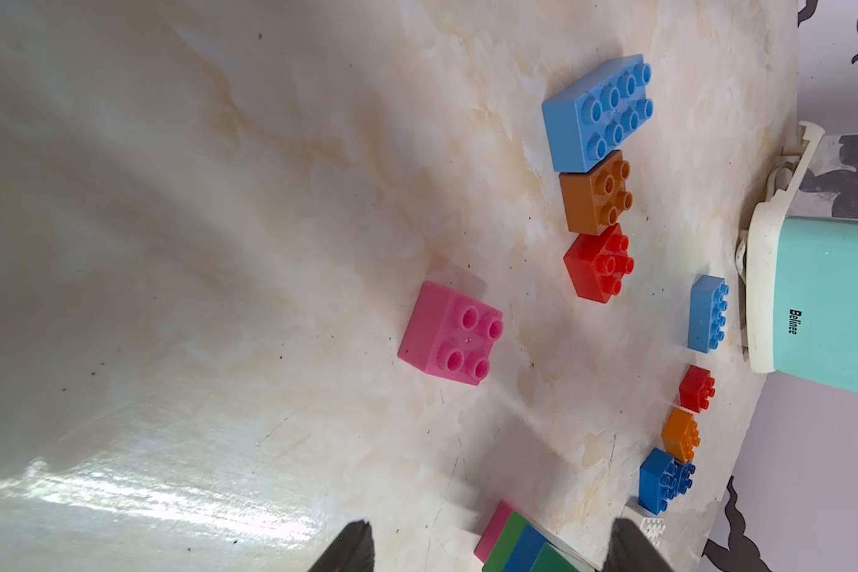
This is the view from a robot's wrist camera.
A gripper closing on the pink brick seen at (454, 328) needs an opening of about 0.035 meters.
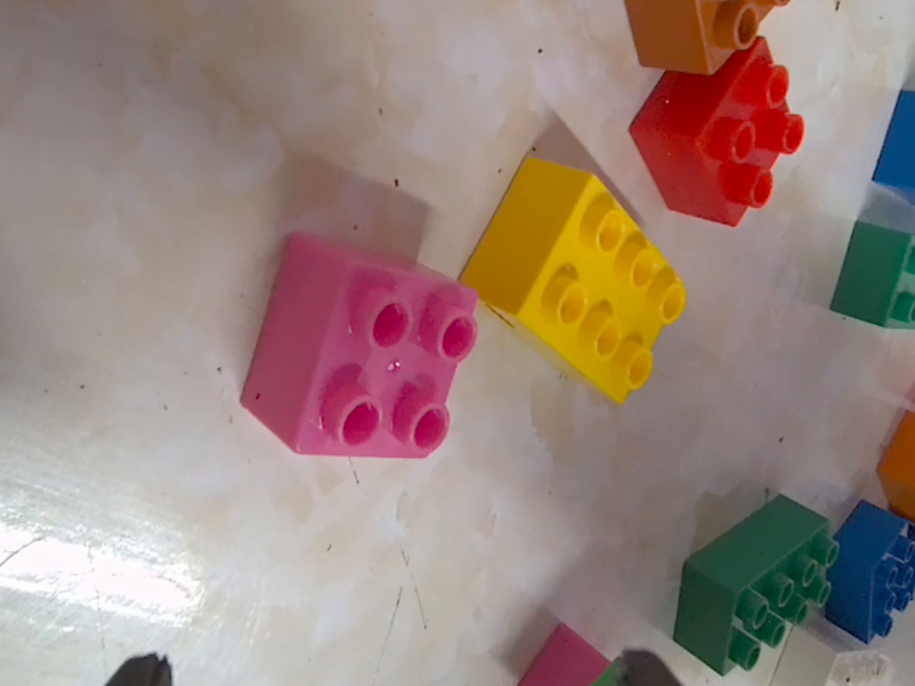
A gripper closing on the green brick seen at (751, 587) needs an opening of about 0.038 meters.
